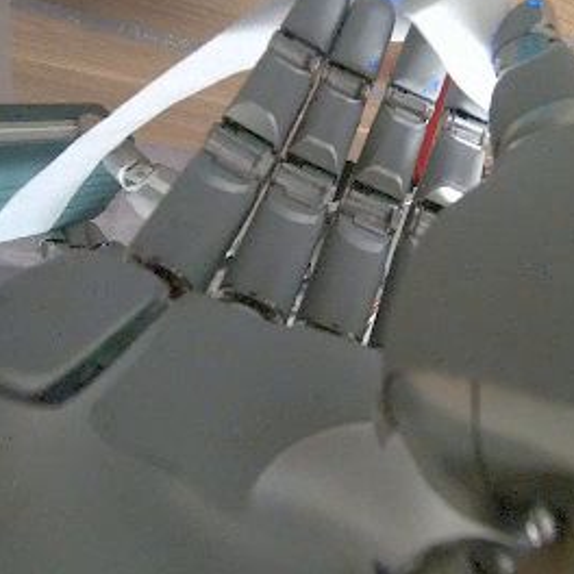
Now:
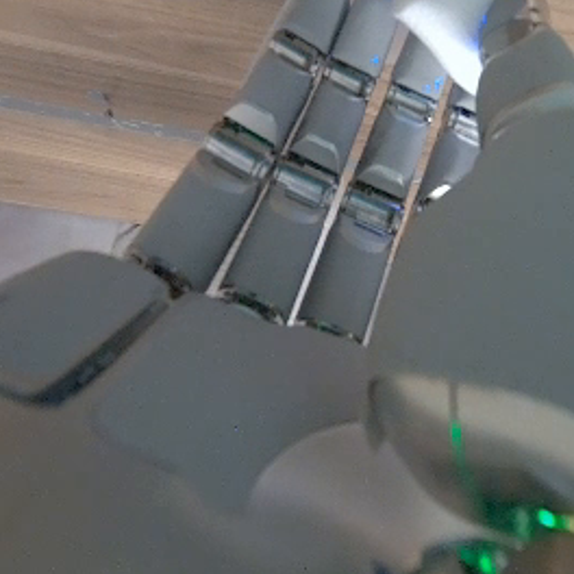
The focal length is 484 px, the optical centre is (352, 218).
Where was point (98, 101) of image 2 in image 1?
out of view
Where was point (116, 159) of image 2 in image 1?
out of view
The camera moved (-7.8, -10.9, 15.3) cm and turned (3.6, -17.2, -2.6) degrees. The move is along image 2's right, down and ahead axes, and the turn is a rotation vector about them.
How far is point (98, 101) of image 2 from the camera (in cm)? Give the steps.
Same point in image 1: out of view, so can't triangulate
Depth ≈ 31.0 cm
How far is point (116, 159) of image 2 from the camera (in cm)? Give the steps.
Same point in image 1: out of view, so can't triangulate
Depth ≈ 39.6 cm
